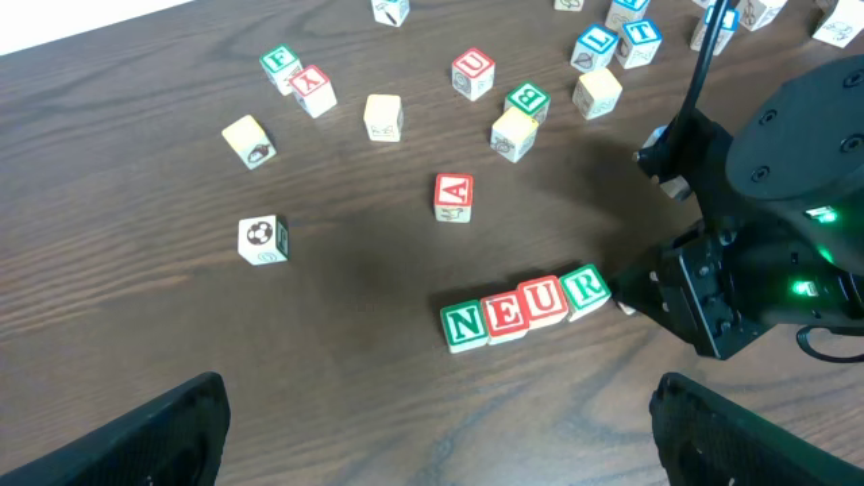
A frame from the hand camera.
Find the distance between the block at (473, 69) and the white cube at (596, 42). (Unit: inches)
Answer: It's about 5 in.
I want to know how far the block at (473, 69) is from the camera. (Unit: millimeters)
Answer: Estimated at 407 mm.
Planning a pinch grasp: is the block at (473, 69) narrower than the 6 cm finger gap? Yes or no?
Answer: yes
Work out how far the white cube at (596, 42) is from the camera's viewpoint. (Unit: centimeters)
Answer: I'd say 41 cm.
